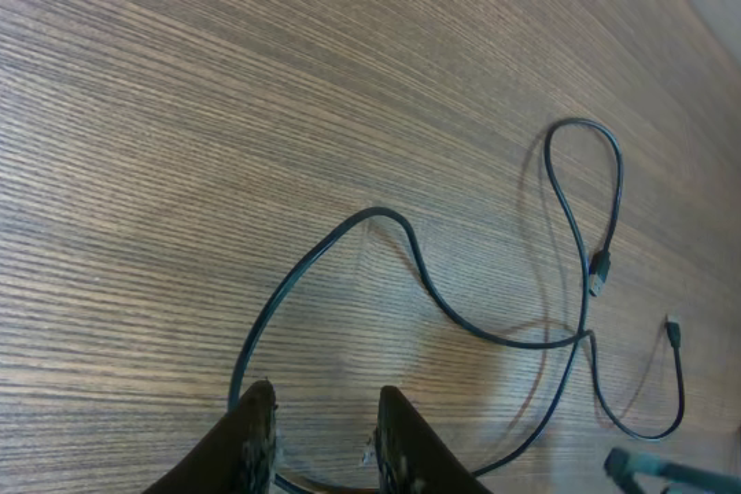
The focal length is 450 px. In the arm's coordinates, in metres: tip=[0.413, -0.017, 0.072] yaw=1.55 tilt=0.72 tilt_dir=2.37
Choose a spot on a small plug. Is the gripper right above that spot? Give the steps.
Small plug: at (600, 265)
Where the gripper would land: (210, 345)
Gap right in the picture ≈ 0.275 m
Gap up in the picture ≈ 0.034 m
Picture right, in the arm's axes = (cos(yaw), sin(yaw)) = (cos(1.55), sin(1.55)) = (0.021, 1.000)
Picture up, in the arm's axes = (-sin(yaw), cos(yaw)) = (-1.000, 0.021)
Move = gap right · picture right + gap up · picture up = 0.275 · (0.021, 1.000) + 0.034 · (-1.000, 0.021) = (-0.028, 0.276) m
New position = tip + move = (0.413, -0.017) + (-0.028, 0.276) = (0.385, 0.259) m
Distance to move = √((-0.028)² + 0.276²) = 0.277 m
Lined up (within 0.02 m)? 0.277 ≥ 0.02, so no
